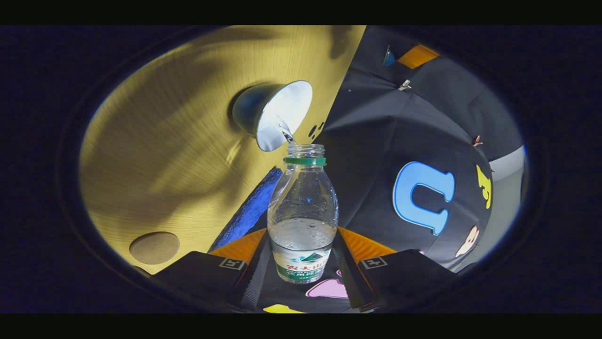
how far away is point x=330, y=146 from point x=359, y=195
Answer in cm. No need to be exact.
25 cm
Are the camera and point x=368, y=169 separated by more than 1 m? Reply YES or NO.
NO
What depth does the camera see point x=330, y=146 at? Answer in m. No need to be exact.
0.55 m
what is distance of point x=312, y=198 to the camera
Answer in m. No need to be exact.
0.11 m
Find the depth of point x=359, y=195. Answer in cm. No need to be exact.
45 cm
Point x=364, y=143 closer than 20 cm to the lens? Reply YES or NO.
NO
